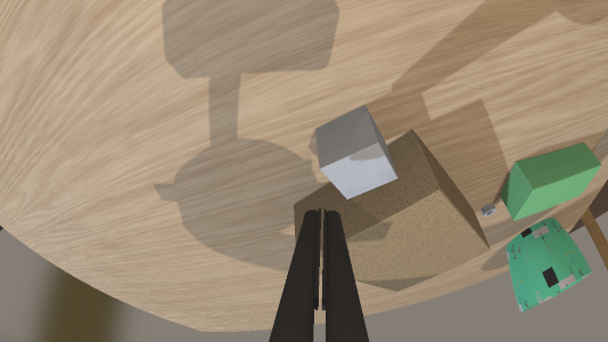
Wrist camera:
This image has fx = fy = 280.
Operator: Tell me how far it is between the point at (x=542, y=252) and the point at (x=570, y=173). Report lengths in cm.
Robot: 16.6 cm
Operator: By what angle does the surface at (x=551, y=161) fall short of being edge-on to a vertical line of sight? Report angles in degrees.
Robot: 0°
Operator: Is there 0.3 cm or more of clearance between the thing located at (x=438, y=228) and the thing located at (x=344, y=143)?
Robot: yes
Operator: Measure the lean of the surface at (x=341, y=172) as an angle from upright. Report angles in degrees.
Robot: 90°
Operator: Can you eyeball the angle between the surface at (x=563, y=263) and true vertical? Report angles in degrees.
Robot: 5°
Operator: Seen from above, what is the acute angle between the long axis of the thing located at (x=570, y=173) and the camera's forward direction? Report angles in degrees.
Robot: 80°
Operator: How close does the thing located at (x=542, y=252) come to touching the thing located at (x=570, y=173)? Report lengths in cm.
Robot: 10.6 cm
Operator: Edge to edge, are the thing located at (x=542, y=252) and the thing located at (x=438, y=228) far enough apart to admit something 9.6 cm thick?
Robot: yes
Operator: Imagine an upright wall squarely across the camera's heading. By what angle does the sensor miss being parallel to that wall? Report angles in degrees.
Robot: 42°
